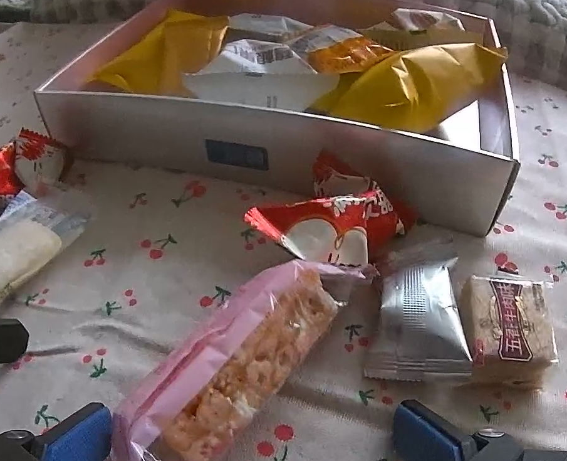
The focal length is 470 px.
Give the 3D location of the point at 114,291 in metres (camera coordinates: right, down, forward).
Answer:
(-0.072, 0.025, 0.189)

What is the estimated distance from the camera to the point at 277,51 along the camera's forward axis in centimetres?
25.1

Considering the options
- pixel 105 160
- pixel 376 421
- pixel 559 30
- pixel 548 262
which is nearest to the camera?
pixel 376 421

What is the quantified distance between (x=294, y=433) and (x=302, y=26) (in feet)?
0.873

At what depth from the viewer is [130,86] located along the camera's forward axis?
10.63 inches

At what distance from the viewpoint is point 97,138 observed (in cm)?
24.5

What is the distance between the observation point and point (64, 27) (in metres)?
0.434

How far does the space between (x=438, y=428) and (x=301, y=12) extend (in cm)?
33.6

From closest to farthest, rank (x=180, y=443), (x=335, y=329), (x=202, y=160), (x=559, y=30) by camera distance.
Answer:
(x=180, y=443) < (x=335, y=329) < (x=202, y=160) < (x=559, y=30)

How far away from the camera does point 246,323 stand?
0.456ft

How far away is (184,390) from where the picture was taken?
12.5 centimetres

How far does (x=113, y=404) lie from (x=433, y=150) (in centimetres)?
16.1

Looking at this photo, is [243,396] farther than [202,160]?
No

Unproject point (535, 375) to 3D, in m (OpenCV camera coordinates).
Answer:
(0.093, 0.049, 0.147)

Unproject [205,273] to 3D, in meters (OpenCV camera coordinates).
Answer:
(-0.033, 0.018, 0.195)

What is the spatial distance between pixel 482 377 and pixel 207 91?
18.4cm

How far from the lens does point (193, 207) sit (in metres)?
0.224

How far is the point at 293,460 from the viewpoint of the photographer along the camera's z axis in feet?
0.461

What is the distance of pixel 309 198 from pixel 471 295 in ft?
0.306

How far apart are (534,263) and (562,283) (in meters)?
0.017

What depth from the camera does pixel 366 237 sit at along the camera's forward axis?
0.178 metres

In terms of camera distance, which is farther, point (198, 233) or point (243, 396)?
point (198, 233)
